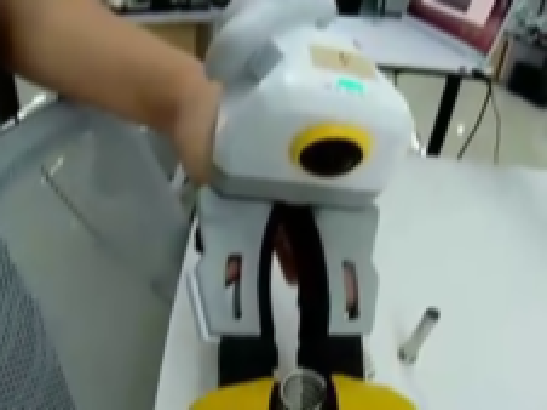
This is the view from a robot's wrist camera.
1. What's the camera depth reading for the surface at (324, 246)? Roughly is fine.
approx. 16 centimetres
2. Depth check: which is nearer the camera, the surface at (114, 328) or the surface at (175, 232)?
the surface at (114, 328)
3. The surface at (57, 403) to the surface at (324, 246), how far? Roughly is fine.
approx. 20 centimetres
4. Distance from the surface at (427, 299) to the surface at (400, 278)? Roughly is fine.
approx. 3 centimetres
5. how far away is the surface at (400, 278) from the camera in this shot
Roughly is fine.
approx. 33 centimetres
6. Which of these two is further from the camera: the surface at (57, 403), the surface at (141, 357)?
the surface at (141, 357)
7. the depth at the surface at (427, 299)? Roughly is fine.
approx. 31 centimetres
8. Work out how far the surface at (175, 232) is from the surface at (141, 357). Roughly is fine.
approx. 13 centimetres
